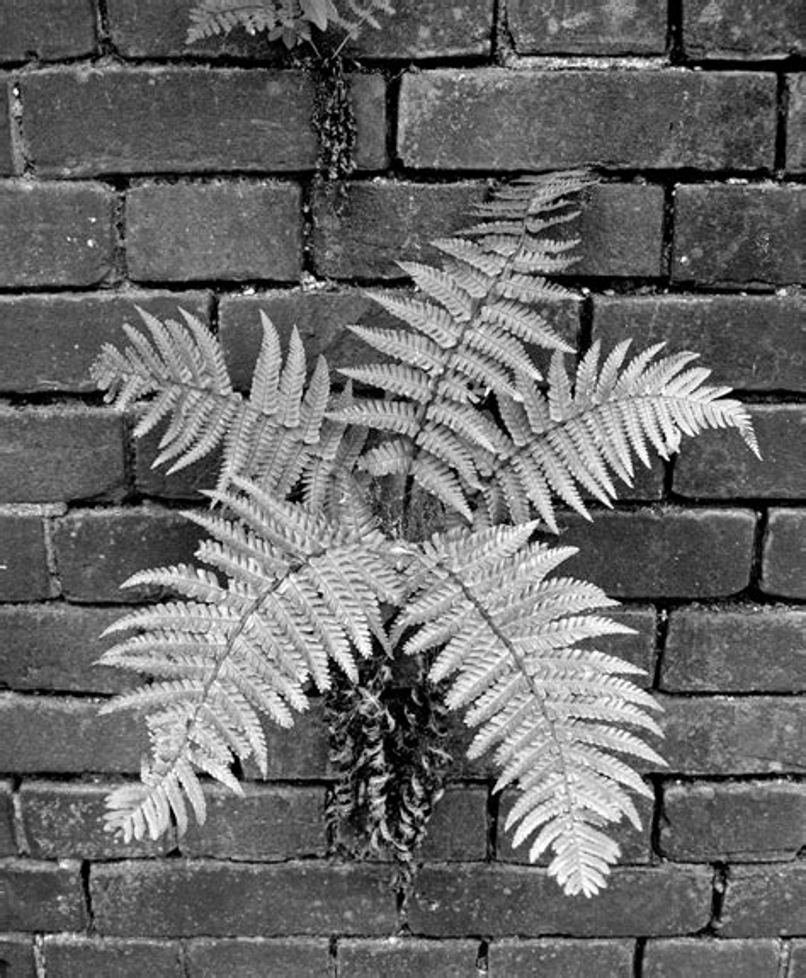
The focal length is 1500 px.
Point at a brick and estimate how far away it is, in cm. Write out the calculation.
Pixel: (585, 119)
Edges: (402, 119), (772, 119)
Apparent size = 772 - 402 = 370 px
True size ≈ 22.5 cm
Distance = focal length * true size / apparent size = 1500 * 22.5 / 370 = 91.2 cm
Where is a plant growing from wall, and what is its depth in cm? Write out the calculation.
Pixel: (391, 580)
Edges: (182, 830), (575, 172)
Apparent size = sqrt((575 - 182)^2 + (830 - 172)^2) = 766 px
True size ≈ 44.4 cm
Distance = focal length * true size / apparent size = 1500 * 44.4 / 766 = 86.9 cm
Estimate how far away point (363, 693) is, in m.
0.923
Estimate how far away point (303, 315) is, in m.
0.940
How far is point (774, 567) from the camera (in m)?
0.970
